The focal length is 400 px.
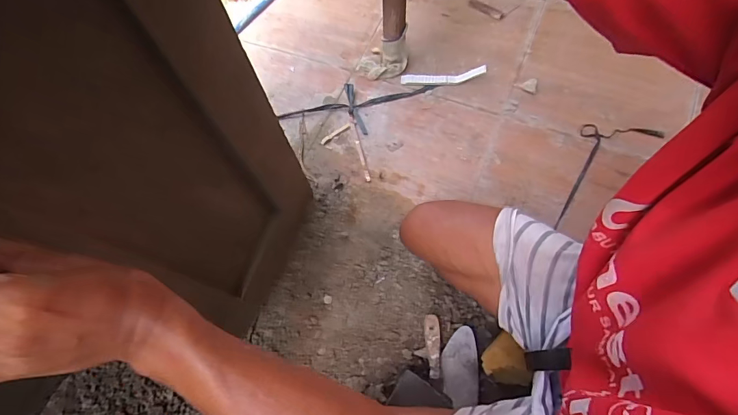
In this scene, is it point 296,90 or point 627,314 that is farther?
point 296,90

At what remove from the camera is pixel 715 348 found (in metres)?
0.202

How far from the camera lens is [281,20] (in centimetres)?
109.4

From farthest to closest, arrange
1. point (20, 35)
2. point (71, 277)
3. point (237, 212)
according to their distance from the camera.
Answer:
1. point (237, 212)
2. point (20, 35)
3. point (71, 277)

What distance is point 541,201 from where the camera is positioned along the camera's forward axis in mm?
849

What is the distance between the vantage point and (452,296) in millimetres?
726

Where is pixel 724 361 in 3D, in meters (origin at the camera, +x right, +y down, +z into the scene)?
(0.176, 0.076, 0.196)

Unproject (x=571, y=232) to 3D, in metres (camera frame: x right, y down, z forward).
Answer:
(0.403, 0.050, 0.785)

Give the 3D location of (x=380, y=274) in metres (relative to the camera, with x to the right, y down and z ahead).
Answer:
(0.024, 0.133, 0.782)

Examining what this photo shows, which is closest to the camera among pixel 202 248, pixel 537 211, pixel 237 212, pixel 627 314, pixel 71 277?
pixel 71 277

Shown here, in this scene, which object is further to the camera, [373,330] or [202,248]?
[373,330]

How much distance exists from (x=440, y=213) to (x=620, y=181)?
0.463 meters

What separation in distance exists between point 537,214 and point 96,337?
2.604 feet

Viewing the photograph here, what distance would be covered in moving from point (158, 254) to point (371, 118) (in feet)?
2.013

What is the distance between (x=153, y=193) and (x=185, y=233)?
0.092 m

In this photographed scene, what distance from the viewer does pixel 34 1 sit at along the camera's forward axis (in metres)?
0.266

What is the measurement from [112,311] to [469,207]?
522mm

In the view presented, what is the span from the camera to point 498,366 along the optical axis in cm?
62.7

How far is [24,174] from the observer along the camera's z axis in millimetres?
291

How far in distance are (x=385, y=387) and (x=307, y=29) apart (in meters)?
0.915

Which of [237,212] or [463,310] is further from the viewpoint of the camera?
[463,310]

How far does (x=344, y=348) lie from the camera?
70.4 cm

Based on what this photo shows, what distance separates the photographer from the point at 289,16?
3.617 feet
